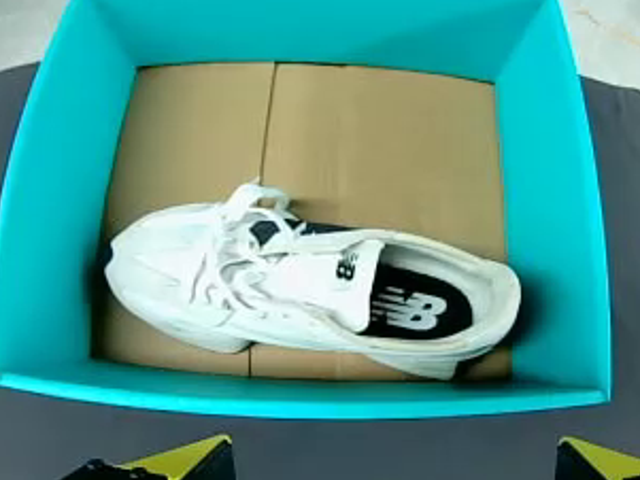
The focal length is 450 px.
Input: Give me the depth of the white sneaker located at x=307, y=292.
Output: 24.8 cm
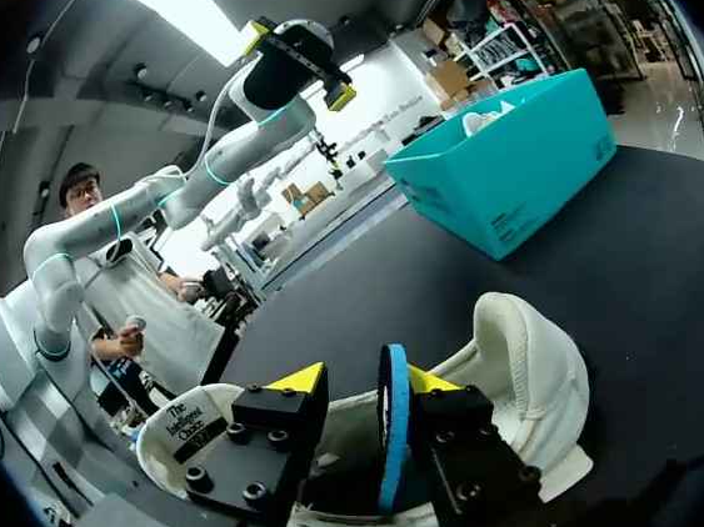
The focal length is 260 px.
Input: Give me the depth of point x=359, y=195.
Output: 152.8 cm
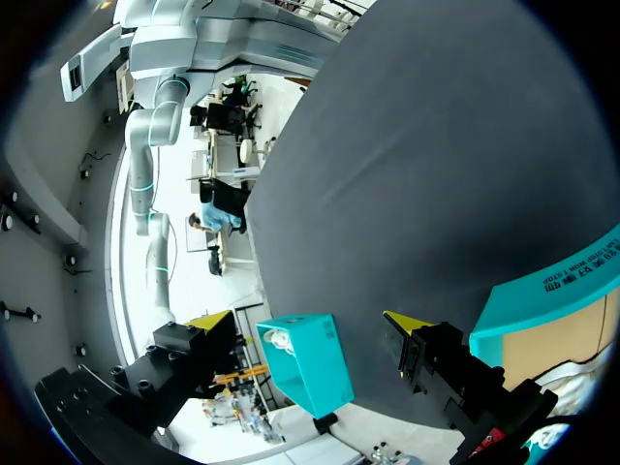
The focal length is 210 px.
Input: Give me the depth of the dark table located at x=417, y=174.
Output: 29.6 cm
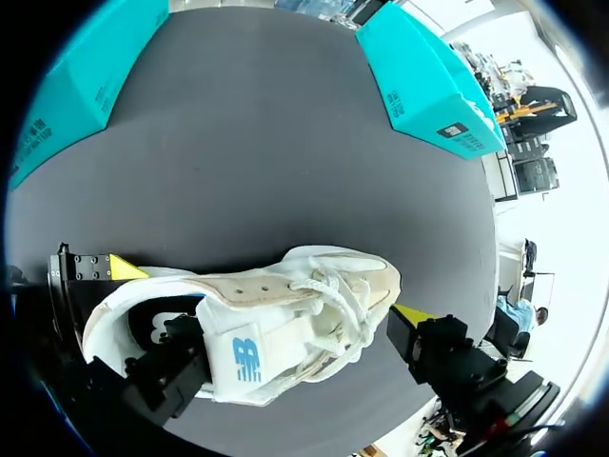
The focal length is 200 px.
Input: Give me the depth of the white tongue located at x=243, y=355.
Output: 7.5 cm
